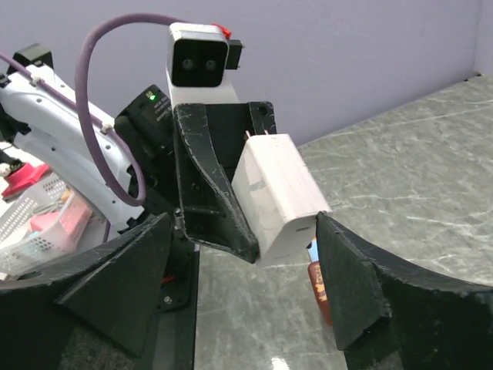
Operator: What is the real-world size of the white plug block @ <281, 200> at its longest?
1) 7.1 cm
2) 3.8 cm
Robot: 1)
